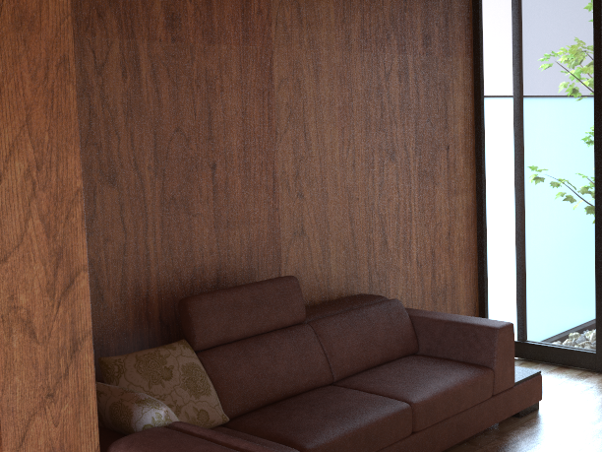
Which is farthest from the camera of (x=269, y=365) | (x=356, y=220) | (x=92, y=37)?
(x=356, y=220)

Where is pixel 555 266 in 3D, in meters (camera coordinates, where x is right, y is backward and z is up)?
(1.42, -4.93, -0.23)

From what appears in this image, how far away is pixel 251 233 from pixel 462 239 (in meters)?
1.72

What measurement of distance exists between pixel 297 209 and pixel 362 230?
19.6 inches

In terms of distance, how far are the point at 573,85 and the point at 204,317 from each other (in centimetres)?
255

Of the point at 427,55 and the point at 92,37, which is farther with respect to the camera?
the point at 427,55

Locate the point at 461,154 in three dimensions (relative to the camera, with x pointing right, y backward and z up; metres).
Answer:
(0.93, -5.07, 0.42)

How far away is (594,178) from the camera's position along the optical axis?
470 cm

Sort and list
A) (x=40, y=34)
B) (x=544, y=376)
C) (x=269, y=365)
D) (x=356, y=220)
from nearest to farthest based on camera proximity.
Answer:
1. (x=40, y=34)
2. (x=269, y=365)
3. (x=356, y=220)
4. (x=544, y=376)

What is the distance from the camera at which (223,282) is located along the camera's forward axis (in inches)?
148

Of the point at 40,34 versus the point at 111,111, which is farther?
the point at 111,111

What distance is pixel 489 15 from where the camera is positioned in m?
5.03

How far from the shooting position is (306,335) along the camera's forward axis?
146 inches

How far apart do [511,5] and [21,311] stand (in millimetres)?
3672

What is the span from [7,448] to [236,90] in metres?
2.04

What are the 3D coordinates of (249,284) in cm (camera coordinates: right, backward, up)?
(-21, -360, -24)

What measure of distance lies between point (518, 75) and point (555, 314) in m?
1.36

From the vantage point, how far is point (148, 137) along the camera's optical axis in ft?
11.2

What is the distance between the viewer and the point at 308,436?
10.1ft

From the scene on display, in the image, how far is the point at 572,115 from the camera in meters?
4.76

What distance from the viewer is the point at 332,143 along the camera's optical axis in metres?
4.23

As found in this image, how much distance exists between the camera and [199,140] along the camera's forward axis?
11.8ft
